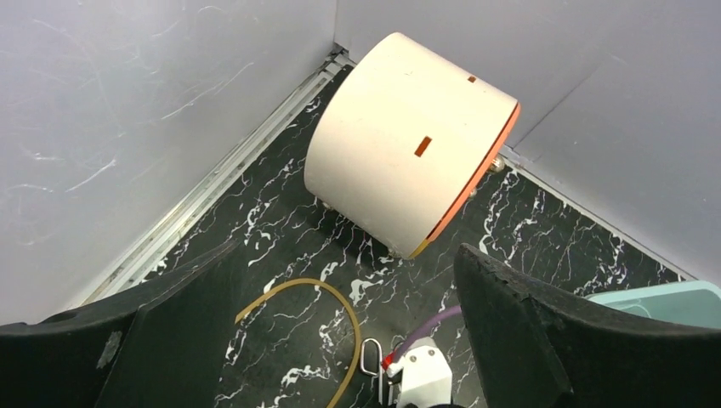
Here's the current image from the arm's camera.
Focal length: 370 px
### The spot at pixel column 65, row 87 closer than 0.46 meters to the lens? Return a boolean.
True

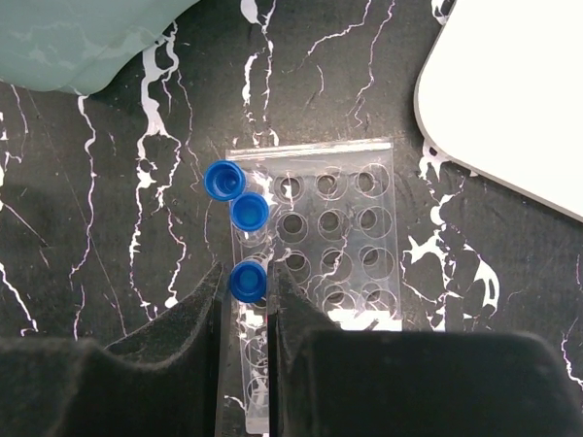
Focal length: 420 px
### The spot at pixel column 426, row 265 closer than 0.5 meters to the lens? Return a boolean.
True

